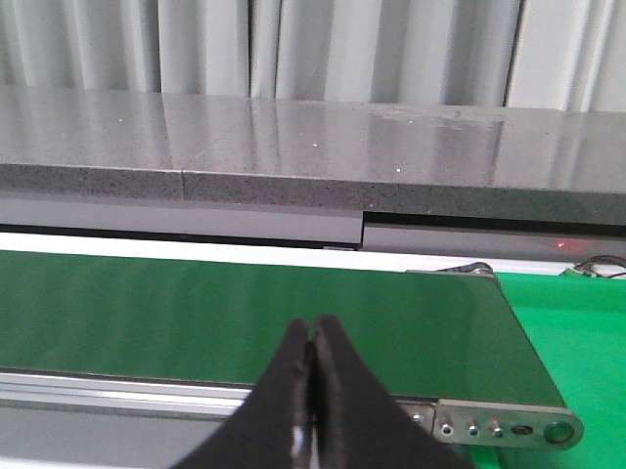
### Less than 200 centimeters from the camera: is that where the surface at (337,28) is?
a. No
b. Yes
b. Yes

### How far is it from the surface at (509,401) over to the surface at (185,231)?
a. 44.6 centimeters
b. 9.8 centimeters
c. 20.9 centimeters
a. 44.6 centimeters

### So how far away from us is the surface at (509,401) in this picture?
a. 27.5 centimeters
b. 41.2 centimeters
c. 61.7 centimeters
a. 27.5 centimeters

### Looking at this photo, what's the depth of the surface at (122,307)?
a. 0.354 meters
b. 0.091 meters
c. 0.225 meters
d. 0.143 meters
a. 0.354 meters

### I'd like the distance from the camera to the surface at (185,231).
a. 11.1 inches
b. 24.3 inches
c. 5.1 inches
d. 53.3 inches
b. 24.3 inches

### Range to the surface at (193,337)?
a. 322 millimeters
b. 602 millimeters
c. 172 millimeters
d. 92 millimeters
a. 322 millimeters

